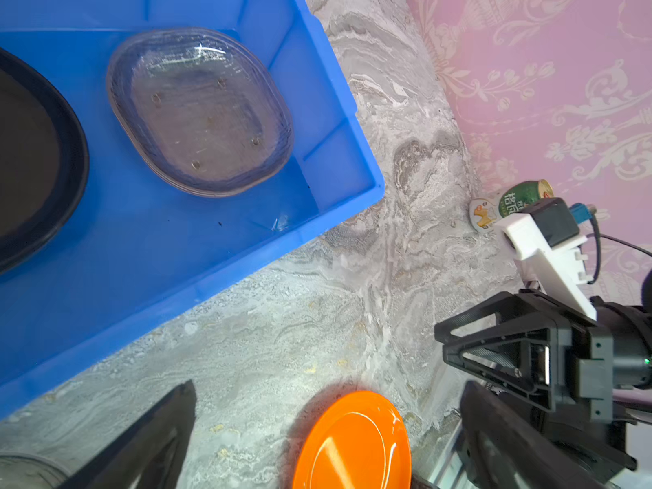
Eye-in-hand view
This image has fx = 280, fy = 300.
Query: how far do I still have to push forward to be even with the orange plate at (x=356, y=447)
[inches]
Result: Looking down the gripper's axis, the fingertips are behind the orange plate at (x=356, y=447) by 4.3 in.
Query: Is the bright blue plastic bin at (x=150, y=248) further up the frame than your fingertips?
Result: Yes.
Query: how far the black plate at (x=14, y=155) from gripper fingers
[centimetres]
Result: Measured from the fingertips, the black plate at (x=14, y=155) is 23.2 cm away.
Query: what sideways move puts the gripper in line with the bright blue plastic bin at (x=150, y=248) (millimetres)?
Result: The lateral shift required before the jaws line up with the bright blue plastic bin at (x=150, y=248) is 144 mm left.
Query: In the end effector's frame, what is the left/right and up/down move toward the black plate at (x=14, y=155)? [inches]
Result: Aligning the claw with the black plate at (x=14, y=155) in the tool frame takes 7.6 in left and 2.2 in up.
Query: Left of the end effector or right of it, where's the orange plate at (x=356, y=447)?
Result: The orange plate at (x=356, y=447) lies to the gripper's right.
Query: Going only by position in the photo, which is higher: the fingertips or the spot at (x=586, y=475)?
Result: In the photo, the fingertips appear higher than the spot at (x=586, y=475).
